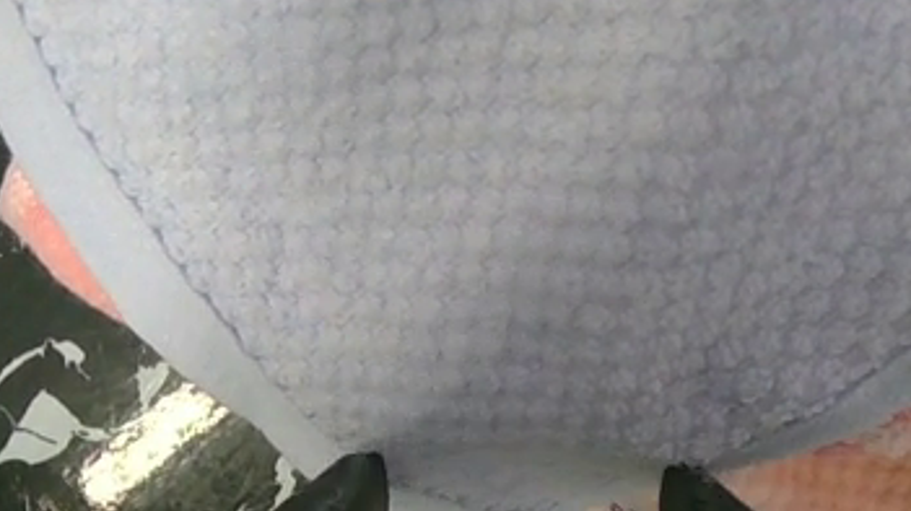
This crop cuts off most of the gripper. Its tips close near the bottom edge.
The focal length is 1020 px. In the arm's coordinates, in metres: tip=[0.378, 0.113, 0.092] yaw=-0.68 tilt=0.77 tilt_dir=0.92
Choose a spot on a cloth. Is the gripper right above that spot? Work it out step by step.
Cloth: pixel (559, 115)
Where the gripper would land: (523, 496)
Error right in the picture ≈ 0.005 m
Error up in the picture ≈ 0.051 m
Picture right, in the arm's axes = (cos(yaw), sin(yaw)) = (cos(-0.68), sin(-0.68)) = (0.778, -0.629)
Picture up, in the arm's axes = (-sin(yaw), cos(yaw)) = (0.629, 0.778)
Move = error right × picture right + error up × picture up = 0.005 × (0.778, -0.629) + 0.051 × (0.629, 0.778) = (0.036, 0.037) m
Goal = tip + move = (0.378, 0.113) + (0.036, 0.037) = (0.414, 0.150) m
Distance to move = √(0.036² + 0.037²) = 0.052 m
Lined up (within 0.02 m)? 0.052 ≥ 0.02, so no
